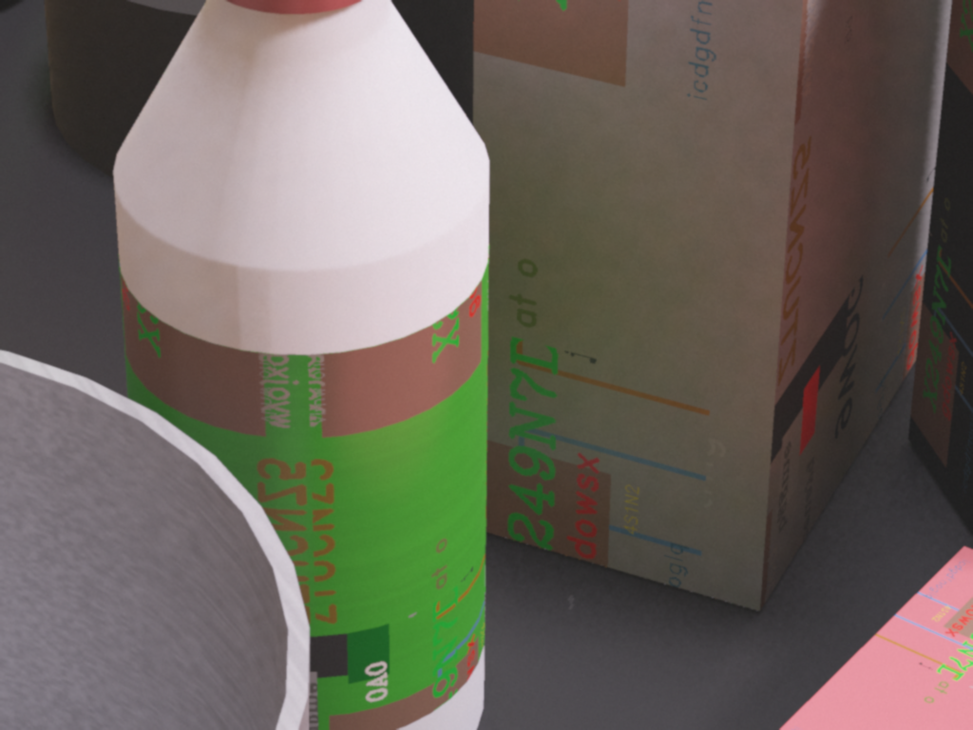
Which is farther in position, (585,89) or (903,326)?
(903,326)

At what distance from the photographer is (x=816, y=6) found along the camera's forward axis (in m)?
0.561

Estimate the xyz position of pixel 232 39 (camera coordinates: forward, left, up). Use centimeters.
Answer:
(51.7, 3.9, 5.0)

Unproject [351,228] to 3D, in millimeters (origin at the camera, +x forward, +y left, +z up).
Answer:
(519, 21, 21)

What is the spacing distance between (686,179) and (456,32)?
0.574 ft

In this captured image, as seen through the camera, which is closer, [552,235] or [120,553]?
[120,553]

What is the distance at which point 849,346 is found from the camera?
64.0 cm

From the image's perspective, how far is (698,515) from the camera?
62.1 cm

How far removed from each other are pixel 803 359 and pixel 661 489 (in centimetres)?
3.7

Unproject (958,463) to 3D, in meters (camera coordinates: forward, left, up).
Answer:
(0.648, -0.092, -0.019)

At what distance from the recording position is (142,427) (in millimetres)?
516

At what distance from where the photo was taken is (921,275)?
26.79 inches

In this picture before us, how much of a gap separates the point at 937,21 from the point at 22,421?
0.207 metres

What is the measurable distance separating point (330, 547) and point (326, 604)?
12 millimetres

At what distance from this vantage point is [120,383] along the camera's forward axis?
2.256ft

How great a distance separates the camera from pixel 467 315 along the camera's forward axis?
21.36 inches

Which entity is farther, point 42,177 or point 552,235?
point 42,177

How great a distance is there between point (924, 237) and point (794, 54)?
0.124 metres

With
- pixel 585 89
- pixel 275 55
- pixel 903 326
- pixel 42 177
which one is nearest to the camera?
pixel 275 55

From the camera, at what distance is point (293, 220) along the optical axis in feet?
1.697

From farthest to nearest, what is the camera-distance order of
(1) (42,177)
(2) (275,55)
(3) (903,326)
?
1. (1) (42,177)
2. (3) (903,326)
3. (2) (275,55)

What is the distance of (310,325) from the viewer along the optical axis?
0.524 m

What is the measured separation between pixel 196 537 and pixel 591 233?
115mm
